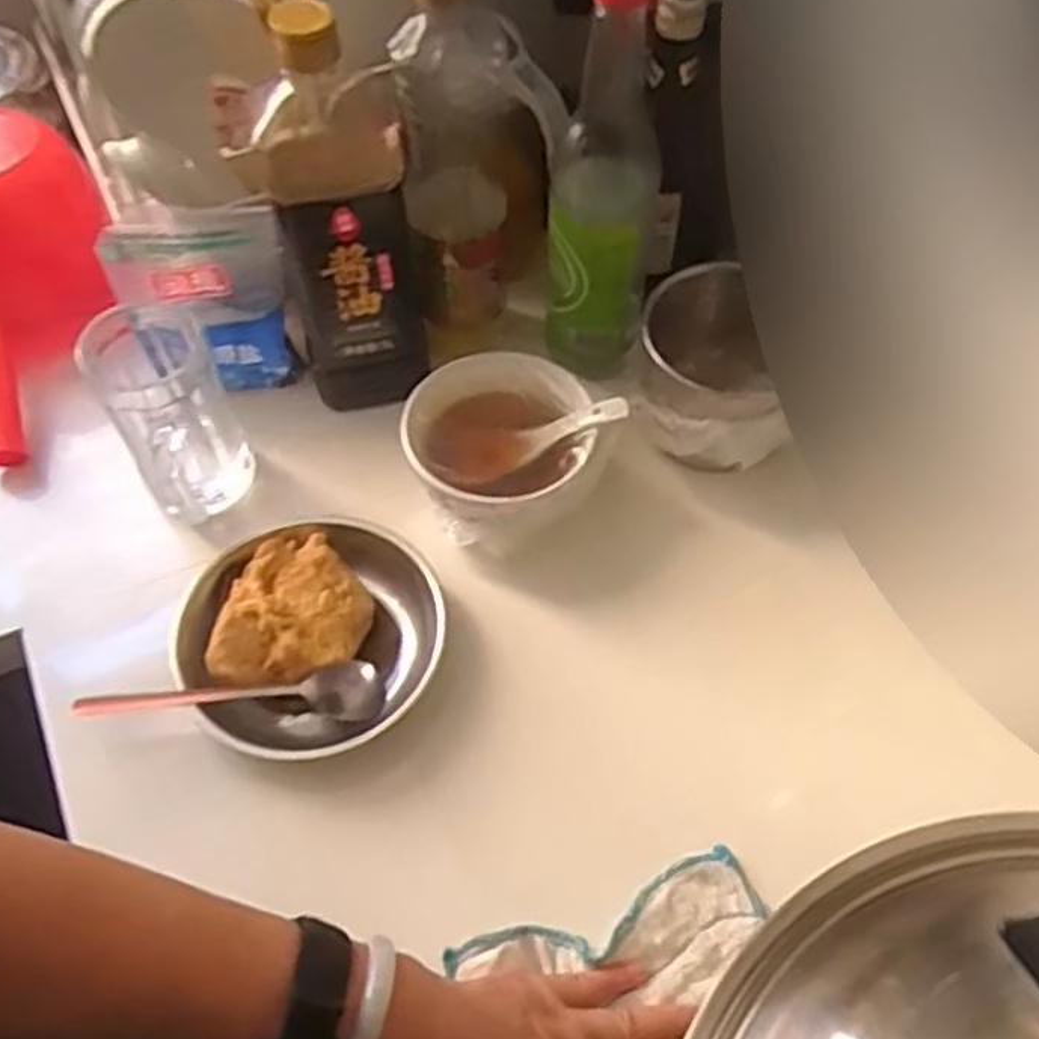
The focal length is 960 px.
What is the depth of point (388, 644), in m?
0.566
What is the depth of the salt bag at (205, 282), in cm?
65.9
